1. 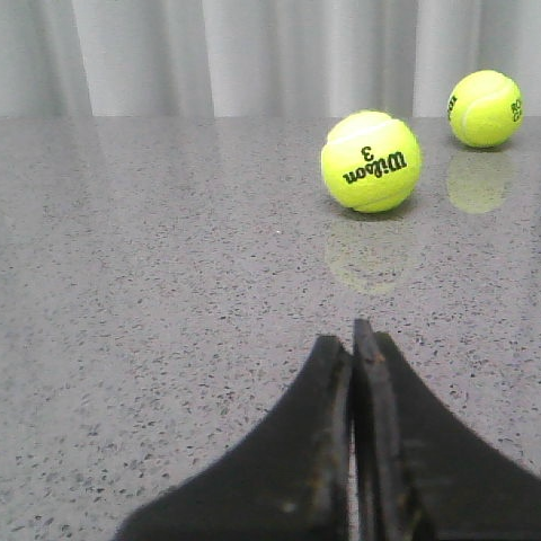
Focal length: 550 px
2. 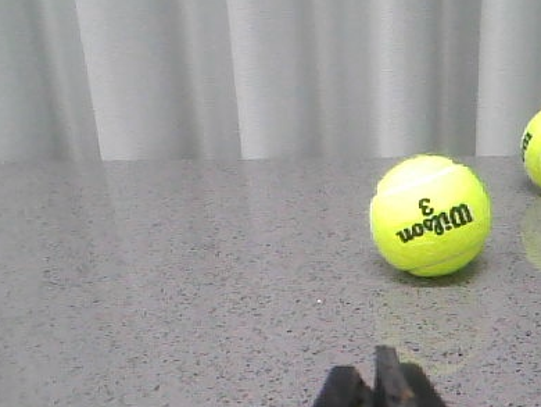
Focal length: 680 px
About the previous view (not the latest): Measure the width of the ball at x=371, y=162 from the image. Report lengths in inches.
2.7 inches.
